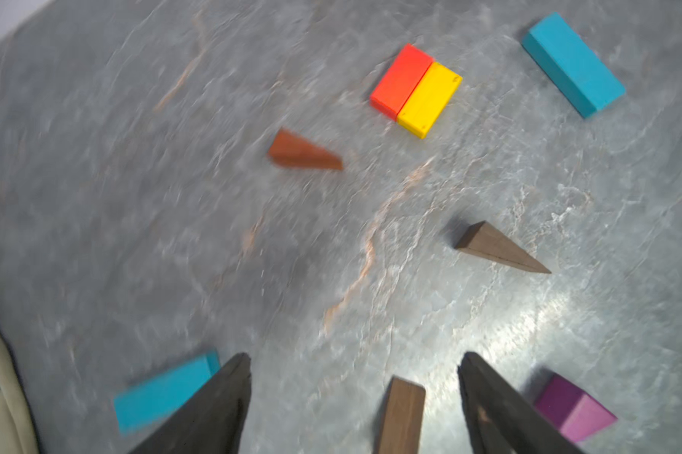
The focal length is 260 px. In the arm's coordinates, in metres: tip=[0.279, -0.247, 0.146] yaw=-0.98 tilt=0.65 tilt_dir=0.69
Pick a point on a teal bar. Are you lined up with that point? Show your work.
Teal bar: pixel (164, 392)
Going straight down, the gripper lands at: (362, 311)
Offset right in the picture ≈ -0.169 m
Offset up in the picture ≈ -0.061 m
Picture right, in the arm's axes = (cos(yaw), sin(yaw)) = (cos(-0.98), sin(-0.98)) = (0.557, -0.830)
Picture up, in the arm's axes = (-sin(yaw), cos(yaw)) = (0.830, 0.557)
Move = offset right * picture right + offset up * picture up = -0.169 * (0.557, -0.830) + (-0.061) * (0.830, 0.557) = (-0.145, 0.106) m
New position = tip + move = (0.279, -0.247) + (-0.145, 0.106) = (0.134, -0.141) m
Length of the move = sqrt((-0.145)^2 + 0.106^2) = 0.180 m
Lined up (within 0.02 m)? 0.180 >= 0.02, so no
